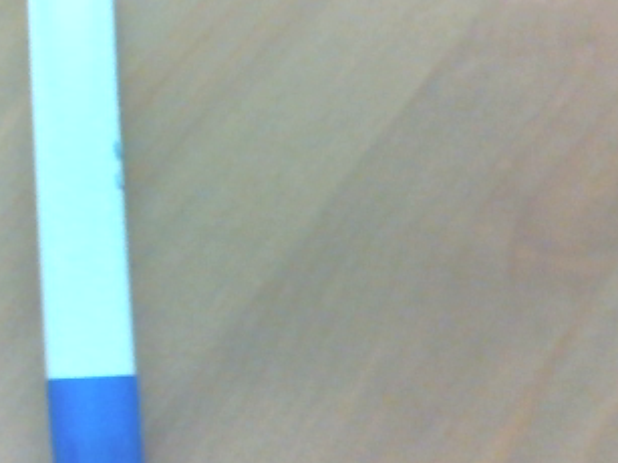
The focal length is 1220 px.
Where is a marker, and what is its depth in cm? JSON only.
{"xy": [79, 218], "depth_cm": 20.8}
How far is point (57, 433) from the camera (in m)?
0.20
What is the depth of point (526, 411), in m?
0.22
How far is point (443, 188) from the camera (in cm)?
22.3
